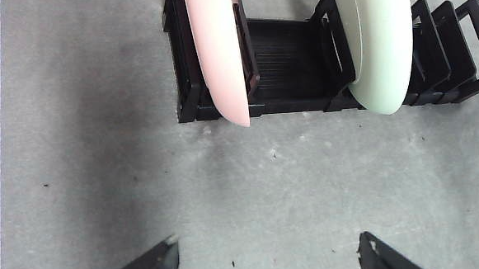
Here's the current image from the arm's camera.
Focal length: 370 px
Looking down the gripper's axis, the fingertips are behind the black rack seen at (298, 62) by 35.9 cm.
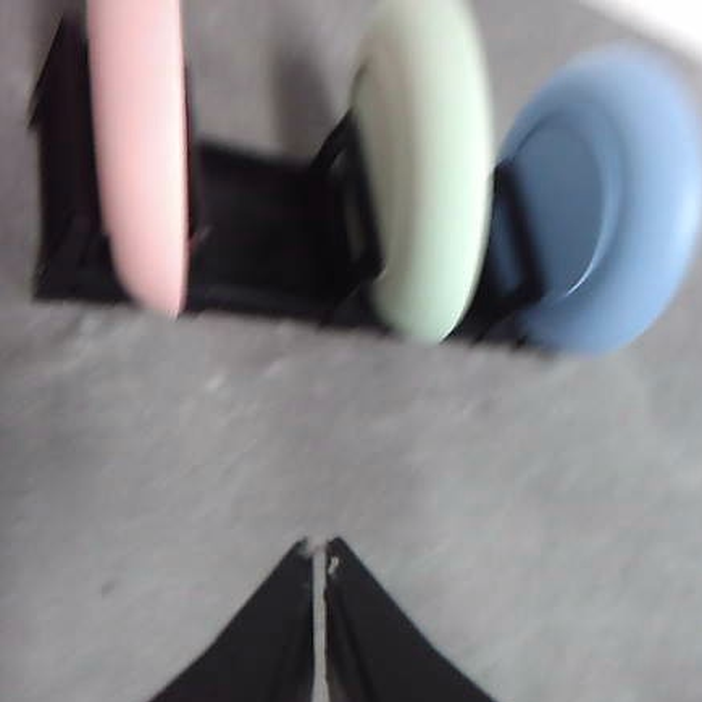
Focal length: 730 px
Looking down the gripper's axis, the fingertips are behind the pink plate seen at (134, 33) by 17.1 cm.
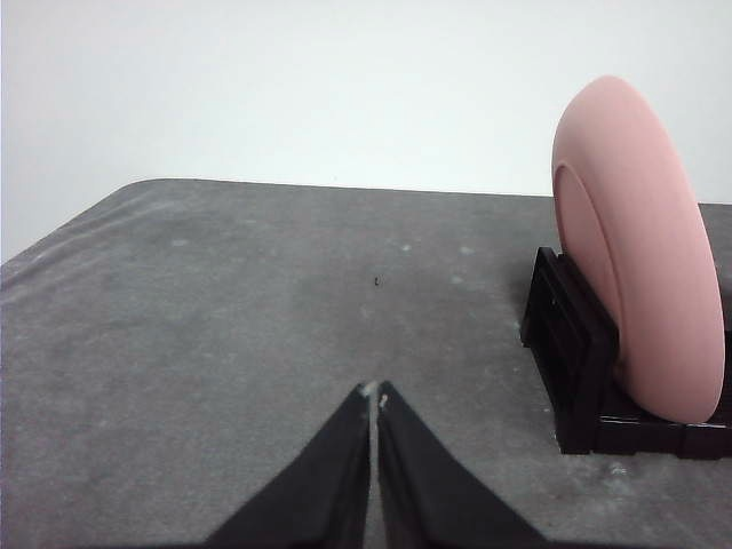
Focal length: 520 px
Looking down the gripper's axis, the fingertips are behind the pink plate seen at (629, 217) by 12.2 cm.
